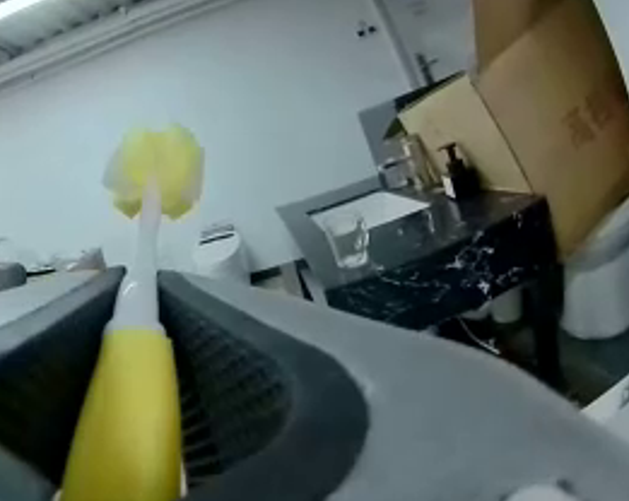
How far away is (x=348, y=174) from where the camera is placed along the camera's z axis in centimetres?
332.0

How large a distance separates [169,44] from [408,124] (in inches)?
99.60

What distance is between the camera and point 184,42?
273.4 cm

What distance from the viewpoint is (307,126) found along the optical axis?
10.341ft

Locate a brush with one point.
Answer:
[124,420]

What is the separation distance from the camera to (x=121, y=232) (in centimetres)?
302.5

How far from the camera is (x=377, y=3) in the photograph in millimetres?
3018

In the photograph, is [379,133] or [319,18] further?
[319,18]

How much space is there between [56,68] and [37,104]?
419 millimetres

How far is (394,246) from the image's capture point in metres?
0.860

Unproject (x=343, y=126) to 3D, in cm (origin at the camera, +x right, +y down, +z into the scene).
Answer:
(29.1, -103.3, 321.5)

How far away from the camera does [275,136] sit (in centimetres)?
311.3

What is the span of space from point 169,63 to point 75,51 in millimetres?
898

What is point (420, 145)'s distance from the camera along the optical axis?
3.996 feet

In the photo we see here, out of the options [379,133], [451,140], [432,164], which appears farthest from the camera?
[379,133]

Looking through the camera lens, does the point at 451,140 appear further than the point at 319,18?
No

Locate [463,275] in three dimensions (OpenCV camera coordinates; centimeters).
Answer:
(28.1, 5.7, 77.1)

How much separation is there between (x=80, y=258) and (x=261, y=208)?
5.270 ft
